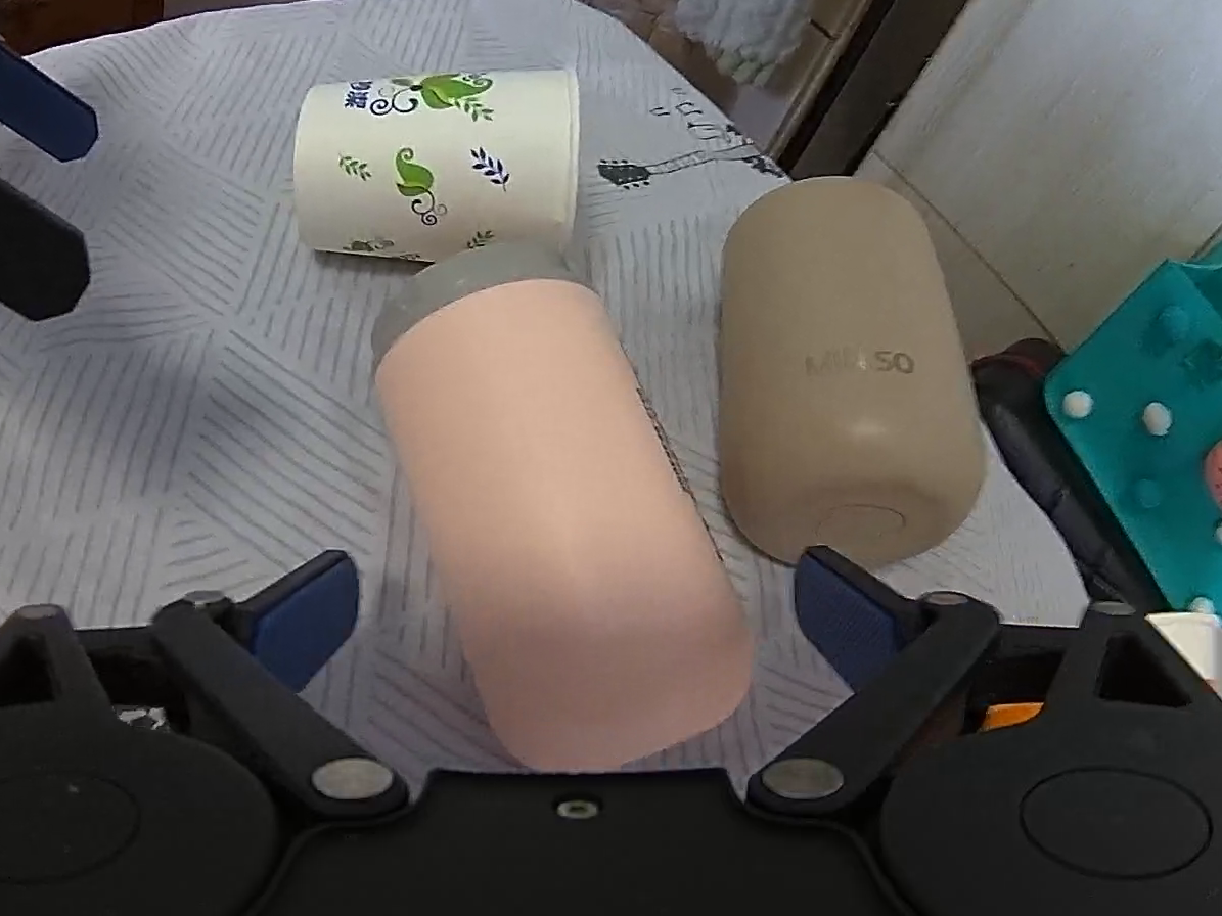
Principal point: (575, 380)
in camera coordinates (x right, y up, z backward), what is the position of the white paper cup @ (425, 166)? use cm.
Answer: (-4.1, 6.2, -20.3)
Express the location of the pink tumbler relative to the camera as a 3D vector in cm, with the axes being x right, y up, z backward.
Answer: (0.4, -4.2, -14.3)
